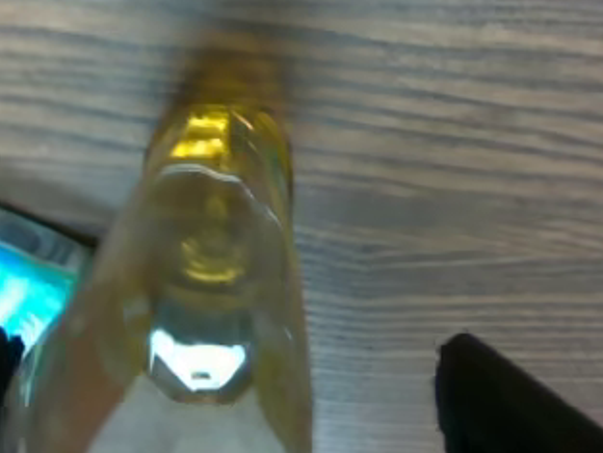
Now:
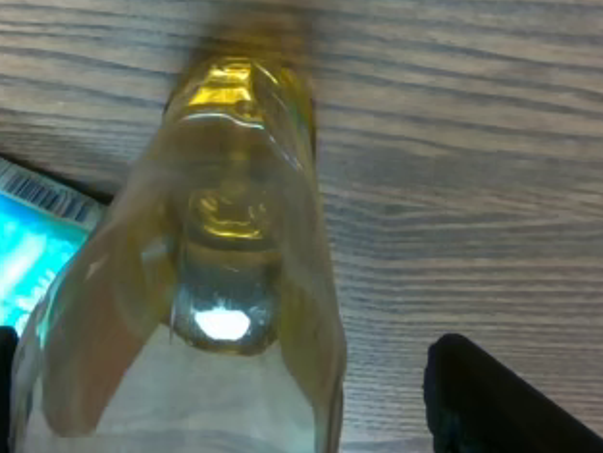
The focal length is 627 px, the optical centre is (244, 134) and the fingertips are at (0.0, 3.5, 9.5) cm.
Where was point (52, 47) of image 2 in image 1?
[36, 93]
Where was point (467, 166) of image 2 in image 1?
[439, 206]
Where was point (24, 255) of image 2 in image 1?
[6, 298]
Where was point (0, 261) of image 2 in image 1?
out of view
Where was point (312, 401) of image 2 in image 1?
[282, 449]
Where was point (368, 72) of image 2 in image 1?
[342, 116]
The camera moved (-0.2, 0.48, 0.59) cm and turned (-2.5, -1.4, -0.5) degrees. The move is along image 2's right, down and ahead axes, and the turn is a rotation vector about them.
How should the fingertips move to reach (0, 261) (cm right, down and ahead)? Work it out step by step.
Match in image 1: out of view, so can't triangulate
Depth by eye ≈ 18.1 cm
Right of the camera = (x - centre x) · depth / focal length = (0 - 244) · 18.1 / 627 = -7.0 cm
Down from the camera = (y - centre y) · depth / focal length = (261 - 134) · 18.1 / 627 = 3.7 cm
From the fingertips = (right, down, depth) - fingertips = (-7.0, 3.7, 18.1) - (0.0, 3.5, 9.5) = (-7.0, 0.2, 8.6) cm
Between the fingers? no
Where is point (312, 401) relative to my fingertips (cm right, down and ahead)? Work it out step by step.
Match in image 1: (282, 449)
Lens distortion: small
Corrected for the turn = (282, 449) rotated by (2.5, 1.4, 0.5) degrees = (294, 416)
Disparity in x = 294 - 312 = -18 px
Pixels from centre = 294 - 244 = 50 px
Depth = (focal length · move right - pixels from centre · move ahead) / disparity = (627 · (-0.2) - 50 · 0.59) / (-18) = (-125.4 - 29.5) / (-18) = -154.9 / (-18) = 8.6 cm
Right of the camera = (x - centre x) · depth / focal length = (312 - 244) · 8.6 / 627 = 0.9 cm
Down from the camera = (y - centre y) · depth / focal length = (401 - 134) · 8.6 / 627 = 3.7 cm
From the fingertips = (right, down, depth) - fingertips = (0.9, 3.7, 8.6) - (0.0, 3.5, 9.5) = (0.9, 0.2, -0.9) cm
Between the fingers? yes
